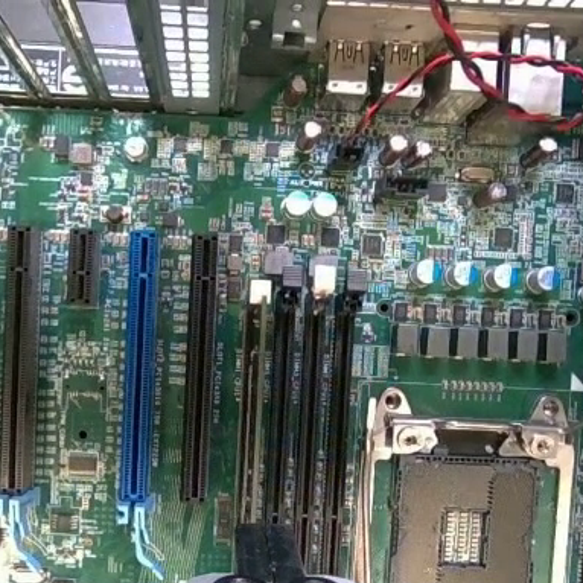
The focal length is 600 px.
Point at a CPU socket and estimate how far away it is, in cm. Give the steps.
Position in the image: (468, 525)
Endpoints: (391, 508), (569, 517)
Span in pixels = √((569 - 391)² + (517 - 508)²) = 178 px
Actual span ≈ 6.4 cm
Distance from the camera = focal length × actual span / span in pixels = 600 × 6.4 / 178 = 21.6 cm
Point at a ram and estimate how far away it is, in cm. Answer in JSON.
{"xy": [254, 434], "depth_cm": 20.5}
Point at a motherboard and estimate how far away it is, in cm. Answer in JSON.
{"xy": [187, 181], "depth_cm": 20.4}
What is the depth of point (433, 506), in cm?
20.9
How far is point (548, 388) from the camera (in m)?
0.209
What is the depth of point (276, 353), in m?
0.203
